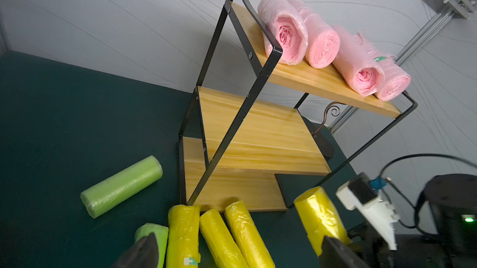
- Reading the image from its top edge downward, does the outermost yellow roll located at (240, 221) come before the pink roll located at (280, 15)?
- no
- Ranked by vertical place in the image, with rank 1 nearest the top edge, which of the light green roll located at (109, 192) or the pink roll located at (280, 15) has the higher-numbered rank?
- the light green roll
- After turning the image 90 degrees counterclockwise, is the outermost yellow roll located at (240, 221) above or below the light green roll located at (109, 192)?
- above
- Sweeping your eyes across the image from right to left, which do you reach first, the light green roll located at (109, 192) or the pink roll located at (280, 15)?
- the pink roll
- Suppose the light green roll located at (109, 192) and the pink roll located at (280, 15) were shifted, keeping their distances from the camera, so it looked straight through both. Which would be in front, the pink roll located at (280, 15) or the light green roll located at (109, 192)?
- the pink roll
